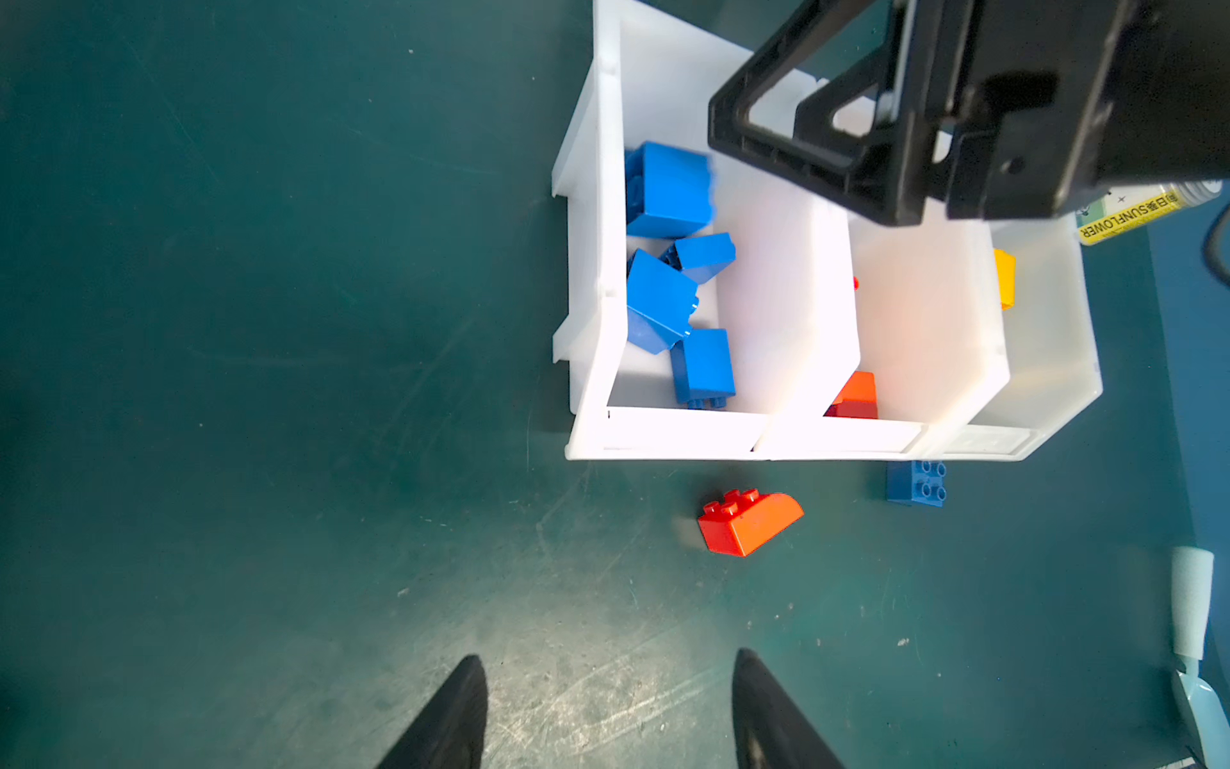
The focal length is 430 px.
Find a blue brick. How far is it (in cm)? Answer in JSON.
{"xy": [916, 479], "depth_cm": 30.1}
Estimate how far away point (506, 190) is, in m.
0.232
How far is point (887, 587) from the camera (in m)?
0.301
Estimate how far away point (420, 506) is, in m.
0.200
